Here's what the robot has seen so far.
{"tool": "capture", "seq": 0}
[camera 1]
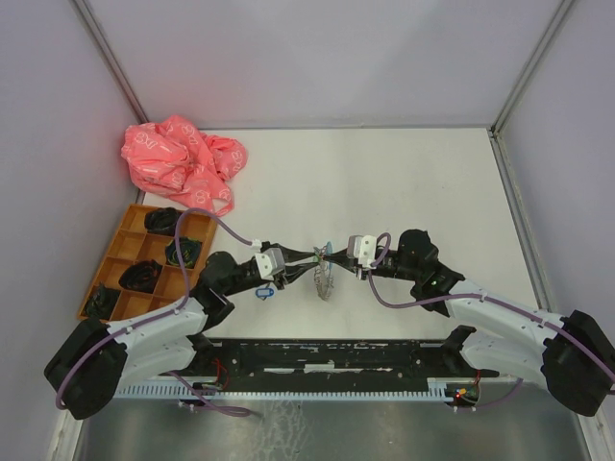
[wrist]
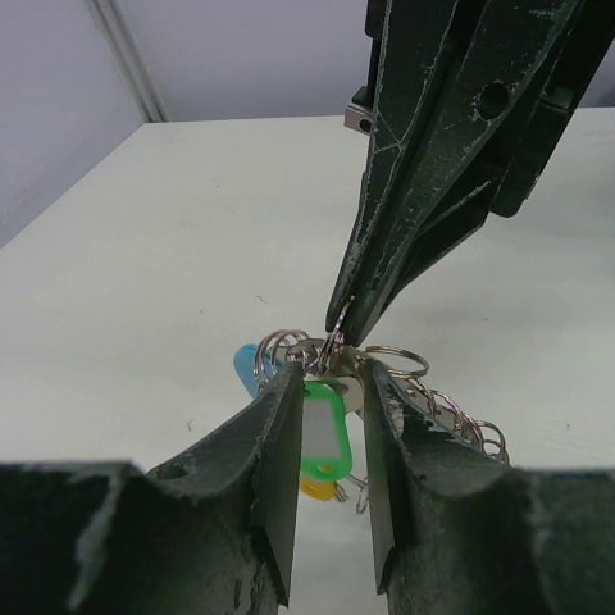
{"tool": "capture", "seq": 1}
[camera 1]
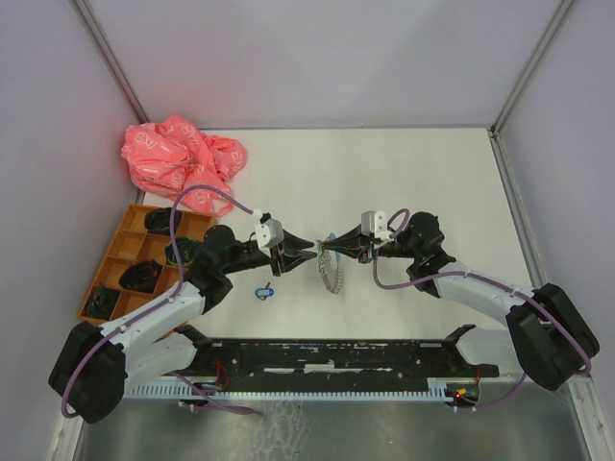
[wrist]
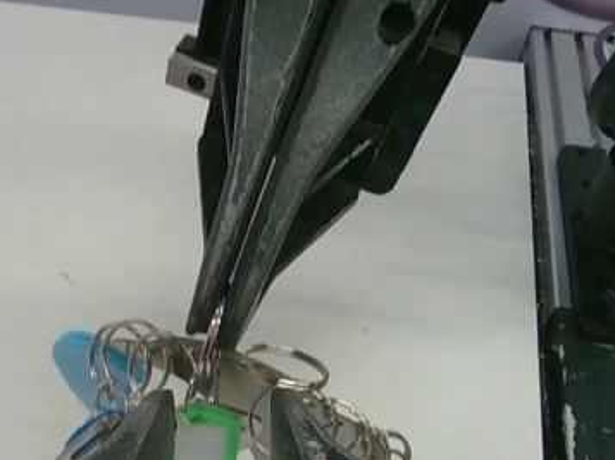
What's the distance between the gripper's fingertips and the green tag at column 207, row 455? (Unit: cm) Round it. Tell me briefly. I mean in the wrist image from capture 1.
Something like 3 cm.
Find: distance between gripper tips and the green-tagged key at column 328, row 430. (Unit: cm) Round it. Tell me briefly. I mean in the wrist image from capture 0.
roughly 3 cm
